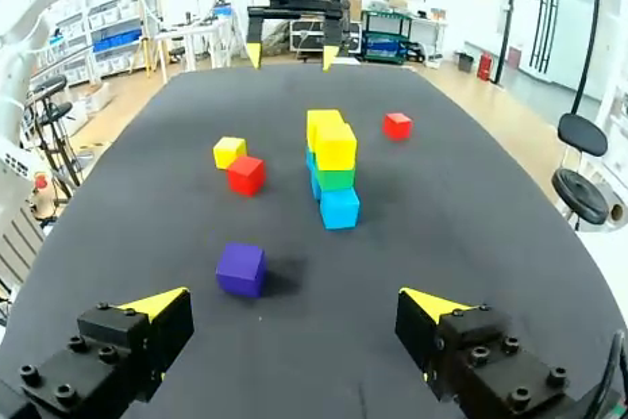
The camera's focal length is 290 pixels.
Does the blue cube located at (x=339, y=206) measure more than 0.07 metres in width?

No

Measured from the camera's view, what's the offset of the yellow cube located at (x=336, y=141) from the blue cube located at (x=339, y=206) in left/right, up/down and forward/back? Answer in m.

Left 0.006 metres, up 0.053 metres, back 0.029 metres

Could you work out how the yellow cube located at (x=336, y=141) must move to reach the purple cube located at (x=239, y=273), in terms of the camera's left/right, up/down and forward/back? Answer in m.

Left 0.072 metres, down 0.099 metres, back 0.029 metres

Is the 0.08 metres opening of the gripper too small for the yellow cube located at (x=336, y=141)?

No

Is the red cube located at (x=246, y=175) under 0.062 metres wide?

Yes

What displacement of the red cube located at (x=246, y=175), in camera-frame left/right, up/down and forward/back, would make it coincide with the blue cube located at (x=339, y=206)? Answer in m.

Right 0.090 metres, down 0.030 metres, back 0.032 metres

